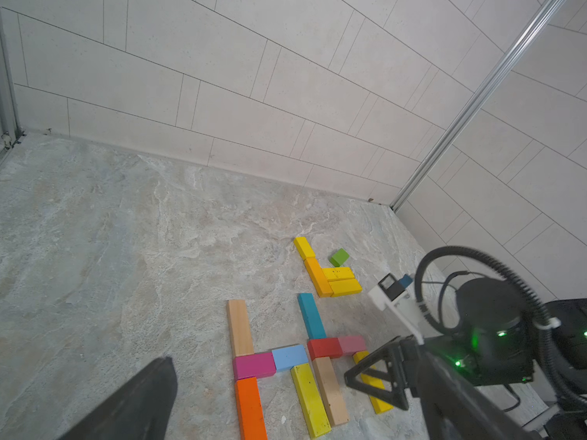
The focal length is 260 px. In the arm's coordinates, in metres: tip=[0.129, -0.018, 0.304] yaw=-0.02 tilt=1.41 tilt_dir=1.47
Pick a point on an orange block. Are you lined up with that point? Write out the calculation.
Orange block: at (247, 390)
Spot straight below the gripper: below the picture
Error right in the picture: about 0.056 m
Error up in the picture: about 0.102 m
Picture right, in the arm's axes = (cos(yaw), sin(yaw)) = (cos(-0.02), sin(-0.02)) = (1.000, -0.020)
Picture up, in the arm's axes = (-sin(yaw), cos(yaw)) = (0.020, 1.000)
Move = error right * picture right + error up * picture up = 0.056 * (1.000, -0.020) + 0.102 * (0.020, 1.000) = (0.058, 0.101) m
Target = tip + move = (0.129, -0.018) + (0.058, 0.101) = (0.187, 0.083) m
Length of the move = sqrt(0.058^2 + 0.101^2) = 0.116 m
Lined up (within 0.02 m)? 0.116 >= 0.02, so no
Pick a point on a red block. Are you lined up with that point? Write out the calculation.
Red block: at (322, 348)
Spot straight below the gripper: below the picture
Error right in the picture: about 0.181 m
Error up in the picture: about 0.188 m
Picture right, in the arm's axes = (cos(yaw), sin(yaw)) = (cos(-0.02), sin(-0.02)) = (1.000, -0.020)
Picture up, in the arm's axes = (-sin(yaw), cos(yaw)) = (0.020, 1.000)
Move = error right * picture right + error up * picture up = 0.181 * (1.000, -0.020) + 0.188 * (0.020, 1.000) = (0.185, 0.184) m
Target = tip + move = (0.129, -0.018) + (0.185, 0.184) = (0.314, 0.166) m
Length of the move = sqrt(0.185^2 + 0.184^2) = 0.261 m
Lined up (within 0.02 m)? 0.261 >= 0.02, so no
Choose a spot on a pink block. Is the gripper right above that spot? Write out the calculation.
Pink block: at (255, 364)
Spot straight below the gripper: below the picture
Error right in the picture: about 0.063 m
Error up in the picture: about 0.135 m
Picture right, in the arm's axes = (cos(yaw), sin(yaw)) = (cos(-0.02), sin(-0.02)) = (1.000, -0.020)
Picture up, in the arm's axes = (-sin(yaw), cos(yaw)) = (0.020, 1.000)
Move = error right * picture right + error up * picture up = 0.063 * (1.000, -0.020) + 0.135 * (0.020, 1.000) = (0.066, 0.134) m
Target = tip + move = (0.129, -0.018) + (0.066, 0.134) = (0.195, 0.116) m
Length of the move = sqrt(0.066^2 + 0.134^2) = 0.149 m
Lined up (within 0.02 m)? 0.149 >= 0.02, so no
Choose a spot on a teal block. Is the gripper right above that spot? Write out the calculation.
Teal block: at (312, 319)
Spot straight below the gripper: below the picture
Error right in the picture: about 0.164 m
Error up in the picture: about 0.235 m
Picture right, in the arm's axes = (cos(yaw), sin(yaw)) = (cos(-0.02), sin(-0.02)) = (1.000, -0.020)
Picture up, in the arm's axes = (-sin(yaw), cos(yaw)) = (0.020, 1.000)
Move = error right * picture right + error up * picture up = 0.164 * (1.000, -0.020) + 0.235 * (0.020, 1.000) = (0.169, 0.232) m
Target = tip + move = (0.129, -0.018) + (0.169, 0.232) = (0.298, 0.214) m
Length of the move = sqrt(0.169^2 + 0.232^2) = 0.287 m
Lined up (within 0.02 m)? 0.287 >= 0.02, so no
